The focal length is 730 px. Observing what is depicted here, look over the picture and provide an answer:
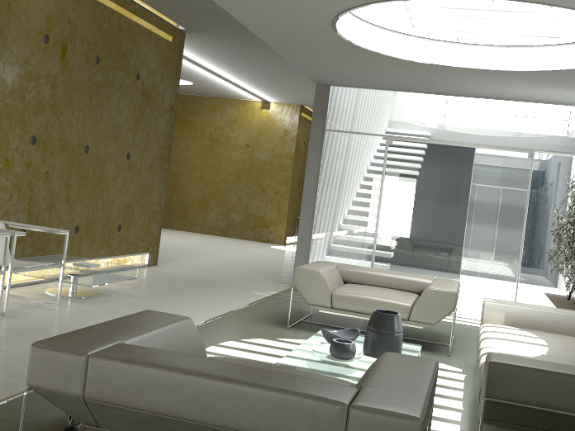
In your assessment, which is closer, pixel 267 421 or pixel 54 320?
pixel 267 421

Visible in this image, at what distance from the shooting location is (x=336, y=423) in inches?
97.7

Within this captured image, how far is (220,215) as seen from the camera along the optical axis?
17.4m

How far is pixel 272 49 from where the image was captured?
10.7 meters

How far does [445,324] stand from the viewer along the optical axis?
322 inches

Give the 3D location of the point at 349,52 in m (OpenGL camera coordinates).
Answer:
(0.61, 1.62, -7.22)

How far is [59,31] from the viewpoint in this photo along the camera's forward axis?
24.0 feet

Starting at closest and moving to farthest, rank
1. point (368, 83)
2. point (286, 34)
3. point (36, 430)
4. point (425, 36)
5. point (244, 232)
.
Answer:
1. point (36, 430)
2. point (286, 34)
3. point (425, 36)
4. point (368, 83)
5. point (244, 232)

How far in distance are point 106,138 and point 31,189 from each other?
1.48 metres

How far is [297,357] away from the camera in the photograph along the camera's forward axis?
15.6ft

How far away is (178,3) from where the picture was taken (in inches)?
337

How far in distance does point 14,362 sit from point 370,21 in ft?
14.3

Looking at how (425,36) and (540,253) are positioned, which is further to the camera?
(540,253)

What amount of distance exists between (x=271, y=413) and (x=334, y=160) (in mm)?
7103

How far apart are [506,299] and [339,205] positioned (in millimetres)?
2340

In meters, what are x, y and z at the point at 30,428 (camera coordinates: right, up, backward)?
(-1.21, -1.00, -3.48)

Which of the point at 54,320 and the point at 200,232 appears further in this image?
the point at 200,232

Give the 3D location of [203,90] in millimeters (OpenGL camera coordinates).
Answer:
(-1900, 2838, -16509)

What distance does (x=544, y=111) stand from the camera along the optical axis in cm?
882

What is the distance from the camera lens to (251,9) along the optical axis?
5946 mm

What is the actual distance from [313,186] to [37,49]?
3.93m

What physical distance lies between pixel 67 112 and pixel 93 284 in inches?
79.0

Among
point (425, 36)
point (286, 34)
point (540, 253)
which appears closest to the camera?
point (286, 34)
